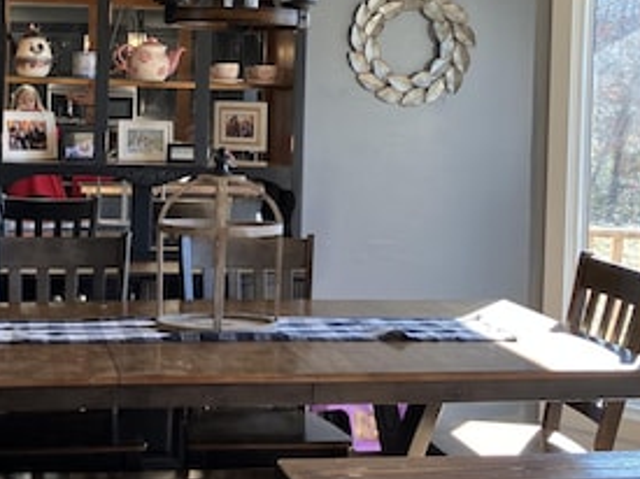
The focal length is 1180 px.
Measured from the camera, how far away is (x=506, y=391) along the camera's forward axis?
268 centimetres

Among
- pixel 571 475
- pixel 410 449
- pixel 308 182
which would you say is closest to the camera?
pixel 571 475

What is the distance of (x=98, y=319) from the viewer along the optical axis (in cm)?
305

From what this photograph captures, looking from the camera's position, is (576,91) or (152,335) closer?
(152,335)

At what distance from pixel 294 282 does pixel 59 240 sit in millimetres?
743

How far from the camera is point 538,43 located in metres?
4.76

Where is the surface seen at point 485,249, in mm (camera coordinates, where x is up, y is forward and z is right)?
(-38, 4835, 663)

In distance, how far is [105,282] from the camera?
3437 mm

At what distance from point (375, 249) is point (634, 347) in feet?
5.91

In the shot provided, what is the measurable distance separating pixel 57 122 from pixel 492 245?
71.3 inches

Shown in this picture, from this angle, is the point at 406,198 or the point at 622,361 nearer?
the point at 622,361

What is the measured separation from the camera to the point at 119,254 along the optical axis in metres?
3.37

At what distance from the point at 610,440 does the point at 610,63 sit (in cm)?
209

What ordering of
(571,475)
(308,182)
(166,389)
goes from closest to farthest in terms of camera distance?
(571,475) < (166,389) < (308,182)

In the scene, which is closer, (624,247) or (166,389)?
(166,389)

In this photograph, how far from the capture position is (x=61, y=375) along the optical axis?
2.47m

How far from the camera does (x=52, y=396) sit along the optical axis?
8.02 feet

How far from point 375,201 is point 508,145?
59cm

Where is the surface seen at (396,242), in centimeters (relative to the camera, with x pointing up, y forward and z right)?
(-1, 474, 30)

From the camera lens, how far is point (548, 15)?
4741mm

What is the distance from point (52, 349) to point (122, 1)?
6.38 ft

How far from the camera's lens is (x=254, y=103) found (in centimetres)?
451

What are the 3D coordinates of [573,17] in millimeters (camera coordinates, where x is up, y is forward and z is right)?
(881, 4686, 1002)
